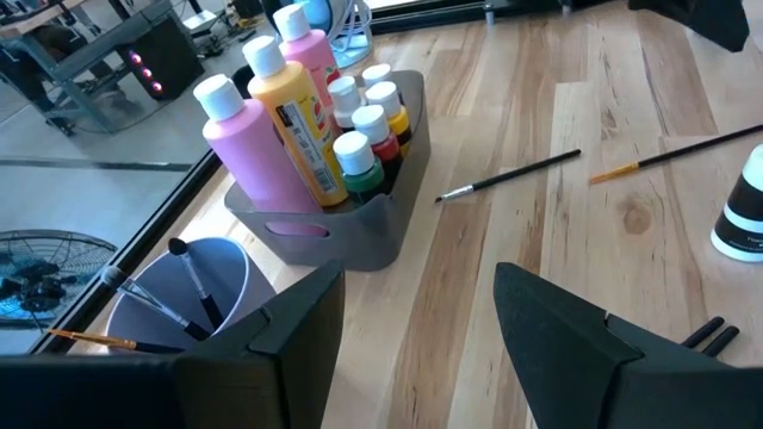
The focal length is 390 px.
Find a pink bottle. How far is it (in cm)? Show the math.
Position in the image: (242, 137)
Edges: (226, 167), (278, 136)
Apparent size = sqrt((278 - 226)^2 + (167 - 136)^2) = 61 px
True size: about 4.6 cm
Depth = focal length * true size / apparent size = 390 * 4.6 / 61 = 29.4 cm
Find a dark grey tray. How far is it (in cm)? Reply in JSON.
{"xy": [366, 228], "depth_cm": 28.7}
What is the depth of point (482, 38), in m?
0.567
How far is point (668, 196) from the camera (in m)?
0.299
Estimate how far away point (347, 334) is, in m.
0.295
